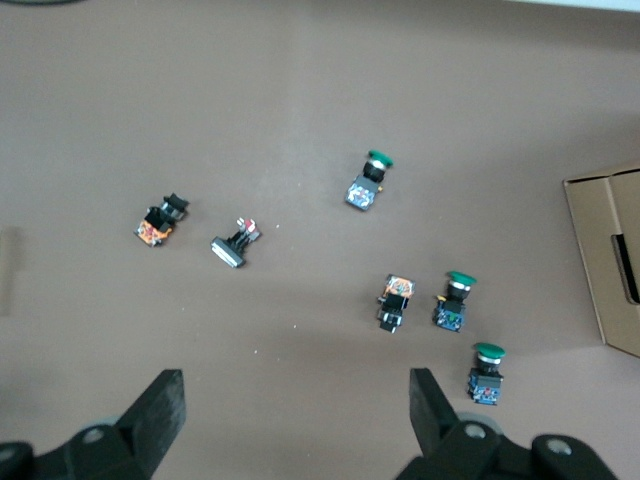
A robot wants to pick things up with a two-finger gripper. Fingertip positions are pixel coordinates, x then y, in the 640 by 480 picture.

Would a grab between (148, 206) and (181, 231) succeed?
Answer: Yes

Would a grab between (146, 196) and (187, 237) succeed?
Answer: Yes

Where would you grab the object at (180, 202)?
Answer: [[136, 212], [189, 234]]

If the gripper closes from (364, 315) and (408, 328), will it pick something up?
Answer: Yes

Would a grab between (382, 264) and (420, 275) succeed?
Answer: No

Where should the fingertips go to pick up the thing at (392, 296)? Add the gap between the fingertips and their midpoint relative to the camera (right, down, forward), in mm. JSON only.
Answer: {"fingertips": [[373, 297], [411, 309]], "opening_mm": 57, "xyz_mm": [98, 88, 545]}

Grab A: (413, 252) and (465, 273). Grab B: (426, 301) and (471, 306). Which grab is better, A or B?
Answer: B

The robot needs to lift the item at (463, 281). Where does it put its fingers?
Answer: [[430, 293], [469, 304]]

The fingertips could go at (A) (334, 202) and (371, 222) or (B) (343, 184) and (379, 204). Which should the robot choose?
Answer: B

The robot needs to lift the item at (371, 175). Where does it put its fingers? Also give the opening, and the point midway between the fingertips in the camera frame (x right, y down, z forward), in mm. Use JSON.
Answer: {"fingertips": [[351, 172], [388, 191]], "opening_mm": 58, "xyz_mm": [66, -83, 540]}

